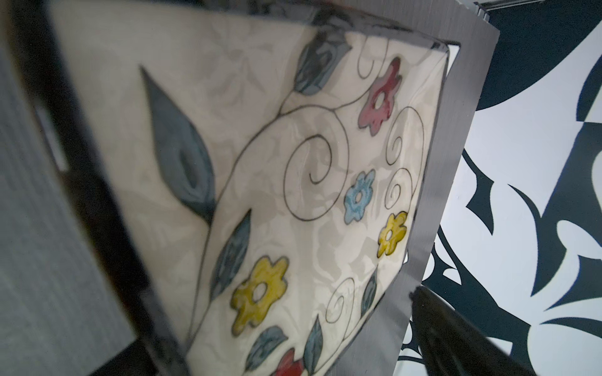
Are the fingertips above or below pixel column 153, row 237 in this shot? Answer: below
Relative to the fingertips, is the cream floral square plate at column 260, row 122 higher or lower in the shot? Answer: higher
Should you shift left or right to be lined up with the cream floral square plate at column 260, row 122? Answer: left
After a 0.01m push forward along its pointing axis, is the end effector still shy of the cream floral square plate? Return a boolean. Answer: true
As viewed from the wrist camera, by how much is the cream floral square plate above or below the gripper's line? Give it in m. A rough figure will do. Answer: up: 0.07
